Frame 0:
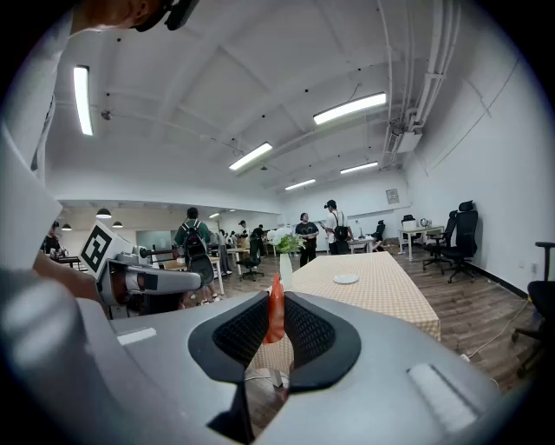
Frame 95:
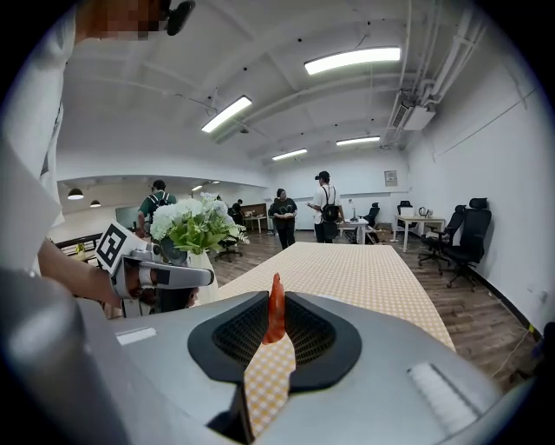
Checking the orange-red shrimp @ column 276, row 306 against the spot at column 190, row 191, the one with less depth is the orange-red shrimp @ column 276, row 306.
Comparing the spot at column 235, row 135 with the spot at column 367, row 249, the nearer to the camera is the spot at column 367, row 249.
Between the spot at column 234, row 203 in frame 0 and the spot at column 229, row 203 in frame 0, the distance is 0.17 m.
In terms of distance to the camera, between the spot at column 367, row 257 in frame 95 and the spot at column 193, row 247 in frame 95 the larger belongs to the spot at column 367, row 257 in frame 95.
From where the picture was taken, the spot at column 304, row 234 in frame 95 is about 4.86 m away.
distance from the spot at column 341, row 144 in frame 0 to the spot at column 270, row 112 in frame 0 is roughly 2.28 m
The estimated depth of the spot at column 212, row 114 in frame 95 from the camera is 2.09 m.
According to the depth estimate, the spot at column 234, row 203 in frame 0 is 4.22 m from the camera.
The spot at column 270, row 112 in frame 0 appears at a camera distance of 2.28 m.
